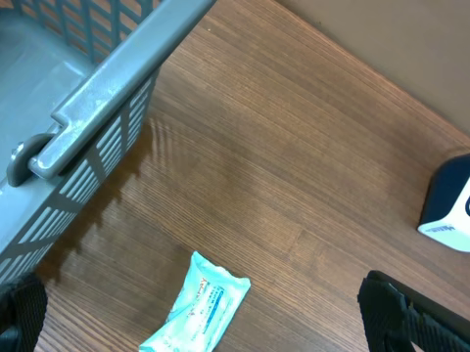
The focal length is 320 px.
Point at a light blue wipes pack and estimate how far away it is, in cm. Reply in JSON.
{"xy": [211, 296], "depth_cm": 35.7}
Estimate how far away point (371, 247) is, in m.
0.431
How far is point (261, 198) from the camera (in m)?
0.417
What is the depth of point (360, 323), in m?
0.408
